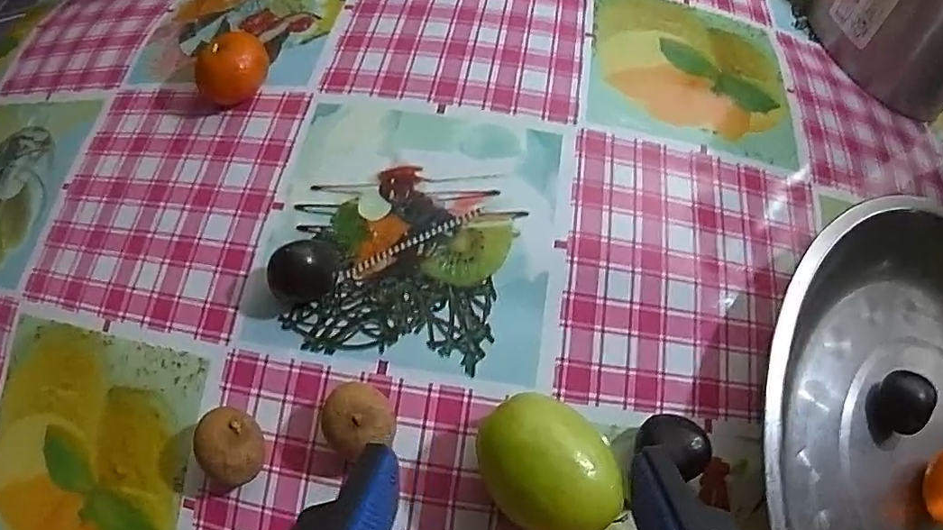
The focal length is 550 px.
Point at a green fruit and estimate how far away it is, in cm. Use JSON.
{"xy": [546, 466], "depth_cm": 15.5}
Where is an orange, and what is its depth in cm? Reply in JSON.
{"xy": [231, 68], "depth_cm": 20.8}
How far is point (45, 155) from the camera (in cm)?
21.3
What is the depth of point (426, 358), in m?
0.199
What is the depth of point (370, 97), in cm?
23.7
